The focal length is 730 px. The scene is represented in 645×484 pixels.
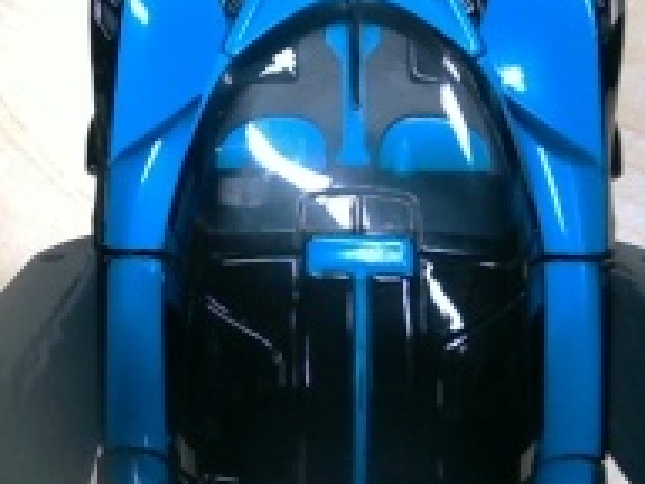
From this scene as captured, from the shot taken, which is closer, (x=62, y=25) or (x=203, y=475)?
(x=203, y=475)

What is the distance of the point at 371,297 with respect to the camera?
74mm

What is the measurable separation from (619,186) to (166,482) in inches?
5.12

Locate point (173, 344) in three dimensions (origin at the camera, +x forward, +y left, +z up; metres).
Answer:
(0.076, 0.016, -0.011)

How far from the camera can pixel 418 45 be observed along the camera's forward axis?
7.9 cm

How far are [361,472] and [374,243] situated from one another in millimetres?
23

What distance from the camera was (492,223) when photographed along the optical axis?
0.08 metres

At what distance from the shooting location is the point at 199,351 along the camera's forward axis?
0.08m

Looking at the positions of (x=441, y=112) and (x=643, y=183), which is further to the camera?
(x=643, y=183)

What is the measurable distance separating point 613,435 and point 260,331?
0.134 ft

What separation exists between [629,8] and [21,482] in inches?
6.76

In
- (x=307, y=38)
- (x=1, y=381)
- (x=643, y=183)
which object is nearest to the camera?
(x=1, y=381)

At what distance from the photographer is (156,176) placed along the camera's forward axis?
0.253ft

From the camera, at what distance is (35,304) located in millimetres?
70

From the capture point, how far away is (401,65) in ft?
0.26

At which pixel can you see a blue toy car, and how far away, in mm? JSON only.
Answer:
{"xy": [357, 176], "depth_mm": 77}

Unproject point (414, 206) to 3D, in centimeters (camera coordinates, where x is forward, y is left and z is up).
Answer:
(7.6, -0.9, 0.4)

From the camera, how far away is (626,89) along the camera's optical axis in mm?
174
